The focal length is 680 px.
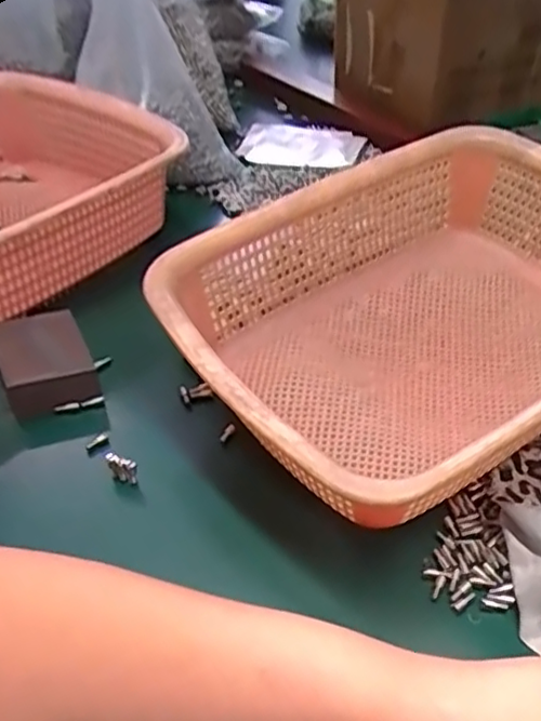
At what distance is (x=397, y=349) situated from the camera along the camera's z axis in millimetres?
456

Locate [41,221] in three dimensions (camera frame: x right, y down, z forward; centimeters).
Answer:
(-13.5, -7.9, 46.4)

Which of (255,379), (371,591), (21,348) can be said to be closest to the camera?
(371,591)

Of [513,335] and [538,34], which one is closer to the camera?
[513,335]

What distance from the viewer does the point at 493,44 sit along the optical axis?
746mm

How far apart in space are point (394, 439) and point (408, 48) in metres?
0.512

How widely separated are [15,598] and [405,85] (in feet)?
2.223

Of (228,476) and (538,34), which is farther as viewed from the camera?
(538,34)

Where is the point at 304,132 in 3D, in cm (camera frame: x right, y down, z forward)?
(4.2, -23.4, 78.6)

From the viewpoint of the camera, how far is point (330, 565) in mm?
352

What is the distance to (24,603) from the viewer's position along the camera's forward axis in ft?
0.849

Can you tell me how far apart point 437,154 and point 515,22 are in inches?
14.06

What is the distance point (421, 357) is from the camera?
45.3 centimetres

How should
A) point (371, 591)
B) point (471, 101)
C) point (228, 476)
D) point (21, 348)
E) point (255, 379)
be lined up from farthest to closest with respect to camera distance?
1. point (471, 101)
2. point (21, 348)
3. point (255, 379)
4. point (228, 476)
5. point (371, 591)

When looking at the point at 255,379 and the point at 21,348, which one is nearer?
the point at 255,379

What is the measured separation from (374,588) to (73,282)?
1.138 feet

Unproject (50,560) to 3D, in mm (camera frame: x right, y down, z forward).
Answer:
(-85, 79, 270)

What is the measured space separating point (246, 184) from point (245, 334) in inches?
11.09

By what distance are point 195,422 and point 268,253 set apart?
0.372 feet

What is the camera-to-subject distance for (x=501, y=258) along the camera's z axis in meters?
0.495

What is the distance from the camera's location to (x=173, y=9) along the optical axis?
2.469 feet

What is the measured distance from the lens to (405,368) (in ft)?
1.458

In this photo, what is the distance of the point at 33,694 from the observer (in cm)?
24.4
